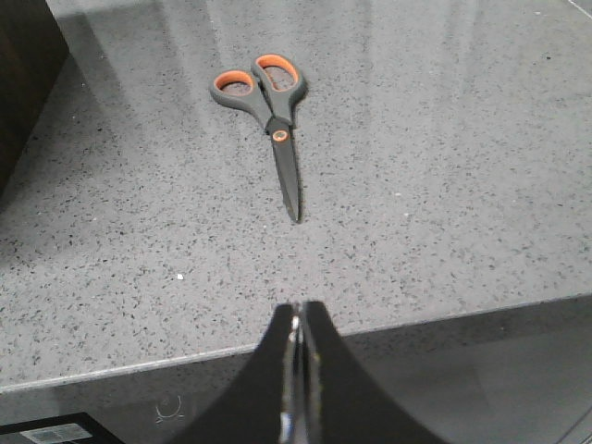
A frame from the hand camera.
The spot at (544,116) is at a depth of three hundred thirty-one millimetres.
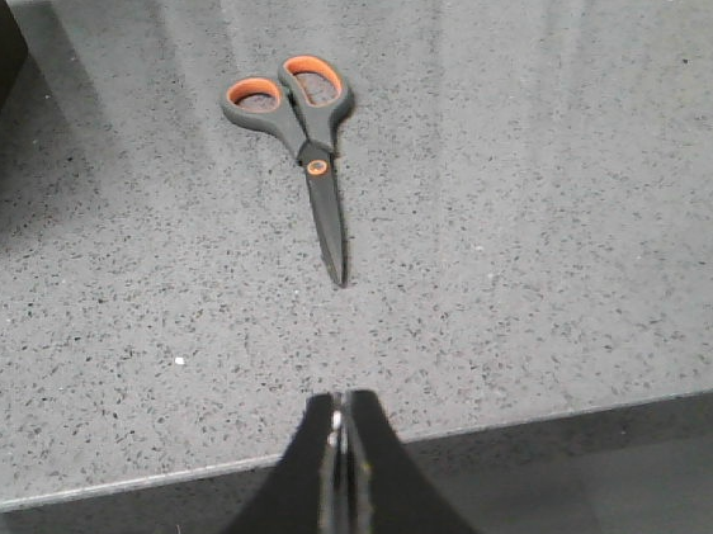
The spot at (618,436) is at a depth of two hundred fifty-one millimetres.
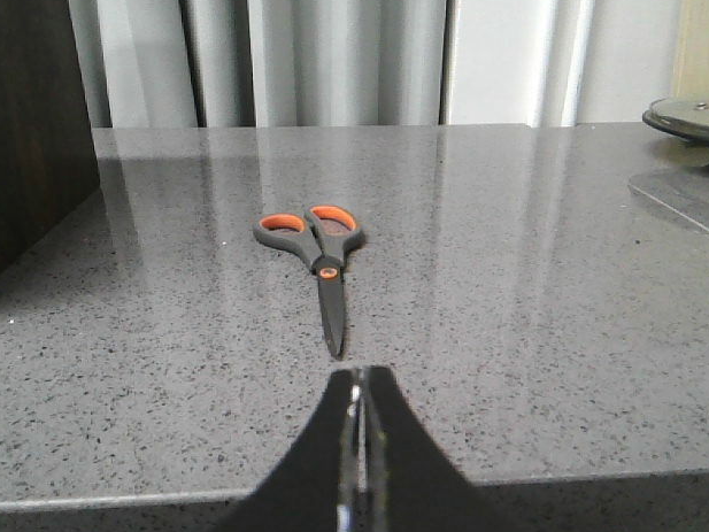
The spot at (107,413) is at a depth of two hundred forty-six millimetres.
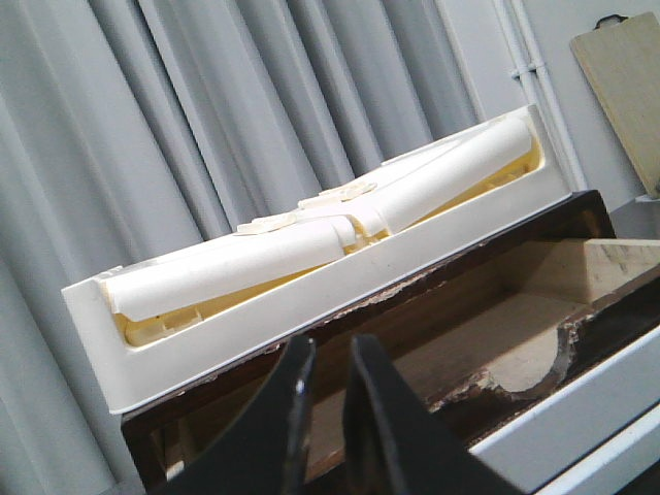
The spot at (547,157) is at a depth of three hundred sixty millimetres.
